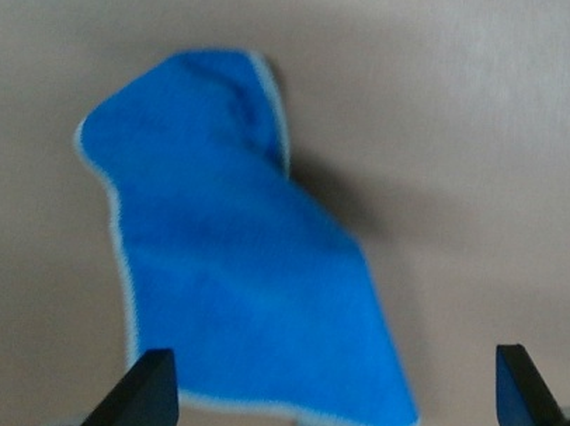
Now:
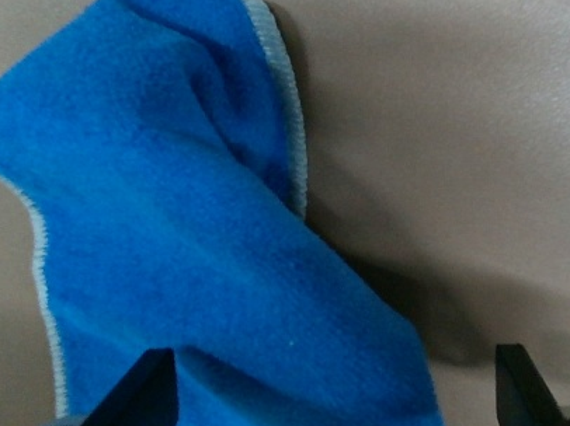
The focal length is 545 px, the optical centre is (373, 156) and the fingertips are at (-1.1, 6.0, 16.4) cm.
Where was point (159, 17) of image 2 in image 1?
[205, 69]
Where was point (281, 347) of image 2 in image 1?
[285, 255]
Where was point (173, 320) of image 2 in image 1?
[217, 246]
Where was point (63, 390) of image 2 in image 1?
[132, 301]
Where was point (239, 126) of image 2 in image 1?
[251, 131]
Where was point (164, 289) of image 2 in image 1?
[211, 228]
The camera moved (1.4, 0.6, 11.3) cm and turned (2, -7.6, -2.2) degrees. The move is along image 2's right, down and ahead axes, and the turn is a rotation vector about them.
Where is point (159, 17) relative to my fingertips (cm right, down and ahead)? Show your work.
Match in image 1: (205, 69)
Lens distortion: small
Without the rotation = (205, 69) rotated by (-2, 7.6, 2.2) degrees = (285, 86)
Parallax in x = 285 - 159 = 126 px
Pixels from centre = 285 - 373 = -88 px
Depth = (focal length * move right - pixels from centre * move ahead) / parallax = (545 * 1.4 - (-88) * 11.3) / 126 = (763 - (-994.4)) / 126 = 1757.4 / 126 = 13.9 cm
Right of the camera = (x - centre x) * depth / focal length = (159 - 373) * 13.9 / 545 = -5.5 cm
Down from the camera = (y - centre y) * depth / focal length = (17 - 156) * 13.9 / 545 = -3.5 cm
Offset = (right, down, depth) - fingertips = (-5.5, -3.5, 13.9) - (-1.1, 6.0, 16.4) = (-4.4, -9.5, -2.5) cm
If I closed now, would that point be between the fingertips? no
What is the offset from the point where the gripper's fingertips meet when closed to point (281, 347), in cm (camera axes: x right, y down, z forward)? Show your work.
Match in image 1: (285, 255)
Lens distortion: small
Without the rotation = (285, 255) rotated by (-2, 7.6, 2.2) degrees = (354, 271)
Parallax in y = 271 - 347 = -76 px
Pixels from centre = 271 - 156 = 115 px
Depth = (focal length * move down - pixels from centre * move ahead) / parallax = (545 * 0.6 - 115 * 11.3) / (-76) = (327 - 1299.5) / (-76) = -972.5 / (-76) = 12.8 cm
Right of the camera = (x - centre x) * depth / focal length = (281 - 373) * 12.8 / 545 = -2.2 cm
Down from the camera = (y - centre y) * depth / focal length = (347 - 156) * 12.8 / 545 = 4.5 cm
Offset = (right, down, depth) - fingertips = (-2.2, 4.5, 12.8) - (-1.1, 6.0, 16.4) = (-1.1, -1.5, -3.6) cm
If I closed now, would that point be between the fingertips? no
